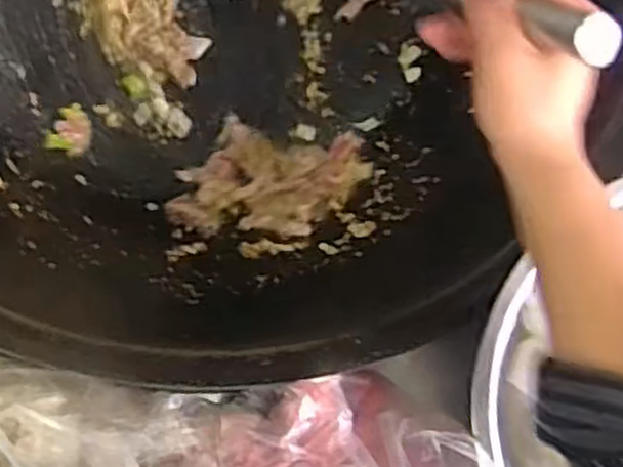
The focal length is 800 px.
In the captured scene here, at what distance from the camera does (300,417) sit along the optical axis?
1.961ft

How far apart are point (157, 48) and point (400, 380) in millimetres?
442

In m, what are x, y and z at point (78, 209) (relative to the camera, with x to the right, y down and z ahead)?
(-0.228, -0.024, 0.768)

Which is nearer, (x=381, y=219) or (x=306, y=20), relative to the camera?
(x=381, y=219)

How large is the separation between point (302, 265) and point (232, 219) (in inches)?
4.48

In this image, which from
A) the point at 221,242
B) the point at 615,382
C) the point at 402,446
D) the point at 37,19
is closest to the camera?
the point at 615,382

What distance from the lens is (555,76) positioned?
473 mm

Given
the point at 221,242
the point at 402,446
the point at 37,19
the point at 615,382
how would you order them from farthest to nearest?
the point at 37,19 > the point at 221,242 > the point at 402,446 > the point at 615,382

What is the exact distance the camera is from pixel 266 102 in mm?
907

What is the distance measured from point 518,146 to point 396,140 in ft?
1.230

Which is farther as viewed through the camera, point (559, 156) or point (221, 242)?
point (221, 242)

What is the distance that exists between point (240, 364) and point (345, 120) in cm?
36.9

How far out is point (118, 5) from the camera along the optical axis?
0.866 meters

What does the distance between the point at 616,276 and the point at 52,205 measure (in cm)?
51.0

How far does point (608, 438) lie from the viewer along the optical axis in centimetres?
44.5

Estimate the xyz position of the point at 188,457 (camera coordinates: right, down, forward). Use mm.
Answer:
(-93, 169, 589)

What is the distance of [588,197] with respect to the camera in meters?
0.476

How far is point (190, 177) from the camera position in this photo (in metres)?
0.850

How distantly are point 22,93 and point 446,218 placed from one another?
0.446 meters

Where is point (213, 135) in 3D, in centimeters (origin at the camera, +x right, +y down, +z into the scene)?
(-10.6, -10.5, 86.8)

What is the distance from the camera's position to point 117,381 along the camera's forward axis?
58.6 centimetres

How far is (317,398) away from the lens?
606 millimetres

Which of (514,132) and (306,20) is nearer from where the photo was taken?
(514,132)
